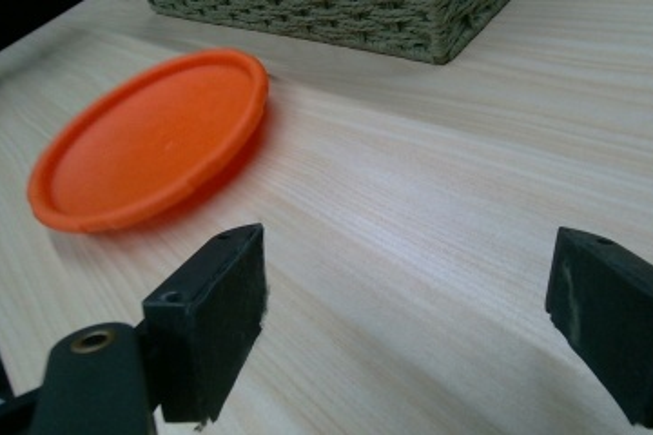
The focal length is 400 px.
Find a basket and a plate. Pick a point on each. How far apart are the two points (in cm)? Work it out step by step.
Basket: at (347, 22), depth ≈ 24.1 cm
Plate: at (151, 140), depth ≈ 25.3 cm
Gap across the image ≈ 14.5 cm
Depth gap = 25.3 − 24.1 = 1.2 cm
Total distance = √(gap across the image² + depth gap²) = √(14.5² + 1.2²) = 14.5 cm
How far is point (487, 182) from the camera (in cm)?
16.2
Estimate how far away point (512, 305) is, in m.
0.129
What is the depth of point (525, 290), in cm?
13.1
